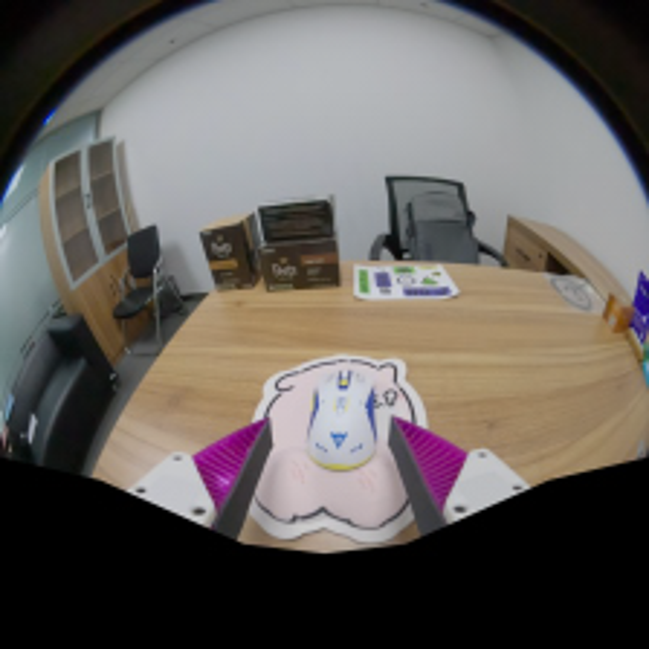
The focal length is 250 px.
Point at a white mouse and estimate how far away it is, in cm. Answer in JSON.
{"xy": [340, 430], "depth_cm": 20.8}
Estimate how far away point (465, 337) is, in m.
0.34
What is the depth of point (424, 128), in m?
1.11
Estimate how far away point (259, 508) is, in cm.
17.8
